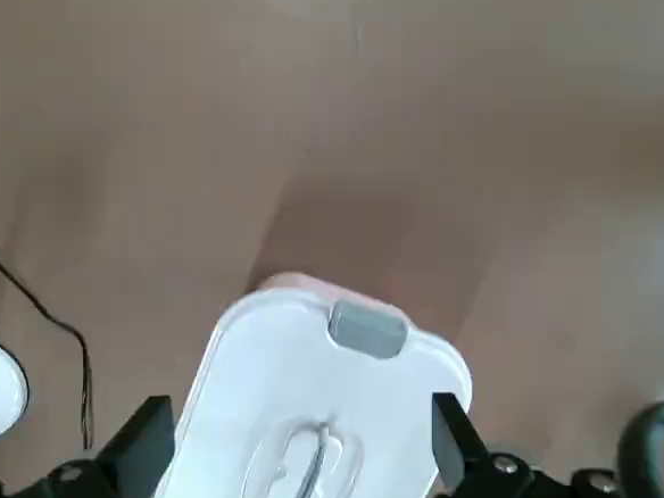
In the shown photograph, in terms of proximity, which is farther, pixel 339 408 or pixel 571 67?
pixel 571 67

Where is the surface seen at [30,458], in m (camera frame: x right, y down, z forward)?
(-0.380, 0.264, 0.553)

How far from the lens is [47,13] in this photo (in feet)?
1.390

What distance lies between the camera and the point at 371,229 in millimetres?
498

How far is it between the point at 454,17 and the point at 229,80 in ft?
0.784

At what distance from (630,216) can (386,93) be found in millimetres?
322

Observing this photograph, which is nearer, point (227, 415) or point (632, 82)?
point (227, 415)

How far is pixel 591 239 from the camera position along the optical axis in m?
0.517

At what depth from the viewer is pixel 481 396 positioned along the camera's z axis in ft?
1.855

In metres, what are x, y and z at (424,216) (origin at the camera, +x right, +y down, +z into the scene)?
(0.105, -0.037, 0.498)

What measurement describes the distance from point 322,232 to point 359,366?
17.4cm

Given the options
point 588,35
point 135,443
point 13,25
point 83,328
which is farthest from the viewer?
point 83,328

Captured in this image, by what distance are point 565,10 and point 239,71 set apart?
0.342m

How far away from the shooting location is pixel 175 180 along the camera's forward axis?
47.2cm

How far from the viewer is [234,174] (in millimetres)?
474

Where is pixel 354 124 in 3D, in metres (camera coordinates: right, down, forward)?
(0.023, -0.133, 0.467)

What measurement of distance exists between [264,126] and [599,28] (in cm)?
36.6

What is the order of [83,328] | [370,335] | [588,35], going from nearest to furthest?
[370,335]
[588,35]
[83,328]

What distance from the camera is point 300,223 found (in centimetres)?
49.2

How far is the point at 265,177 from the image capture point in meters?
0.477

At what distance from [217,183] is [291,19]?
184 millimetres

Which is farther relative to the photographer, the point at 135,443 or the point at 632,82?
the point at 632,82

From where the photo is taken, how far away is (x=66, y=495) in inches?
3.50
